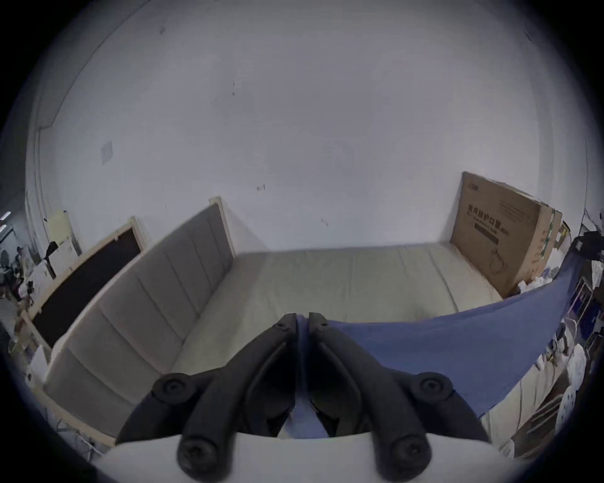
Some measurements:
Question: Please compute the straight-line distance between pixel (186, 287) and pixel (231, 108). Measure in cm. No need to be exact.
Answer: around 89 cm

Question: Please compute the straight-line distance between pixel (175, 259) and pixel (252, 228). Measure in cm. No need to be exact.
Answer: around 53 cm

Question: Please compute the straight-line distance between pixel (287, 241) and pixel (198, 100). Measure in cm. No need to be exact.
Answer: around 101 cm

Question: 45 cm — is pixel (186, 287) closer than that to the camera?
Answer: no

